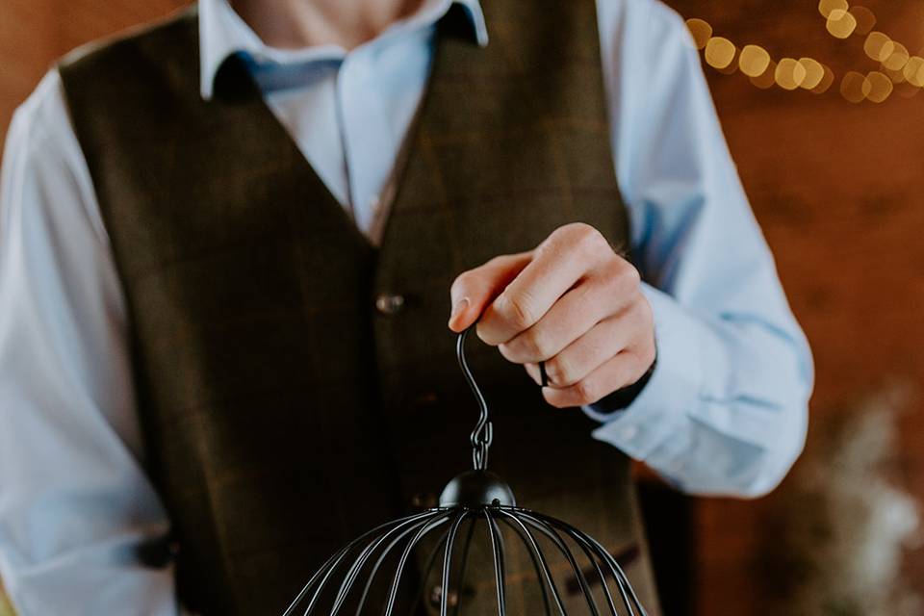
<question>So how long's the hook loop located at (482, 424)? Reply in plain English.</question>
<answer>Probably 6.2 cm.</answer>
<question>In terms of distance to the camera, which is greater: the shirt cuff located at (664, 382) or the hook loop located at (482, 424)? Reply in plain English.</question>
<answer>The shirt cuff is the more distant one.</answer>
